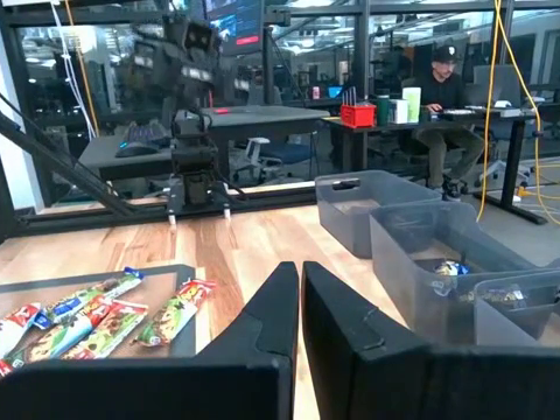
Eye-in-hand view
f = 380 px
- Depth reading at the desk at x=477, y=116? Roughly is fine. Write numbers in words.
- two hundred sixty-seven centimetres
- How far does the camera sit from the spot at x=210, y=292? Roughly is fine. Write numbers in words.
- forty-eight centimetres
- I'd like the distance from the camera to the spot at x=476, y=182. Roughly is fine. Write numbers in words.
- three hundred fifty-six centimetres
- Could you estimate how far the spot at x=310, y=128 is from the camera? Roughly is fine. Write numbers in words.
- one hundred twenty-four centimetres
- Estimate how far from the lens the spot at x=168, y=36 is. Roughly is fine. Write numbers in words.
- sixty centimetres
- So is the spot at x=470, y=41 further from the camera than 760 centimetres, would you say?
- no
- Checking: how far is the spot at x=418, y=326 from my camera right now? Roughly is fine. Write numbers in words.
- thirty-eight centimetres
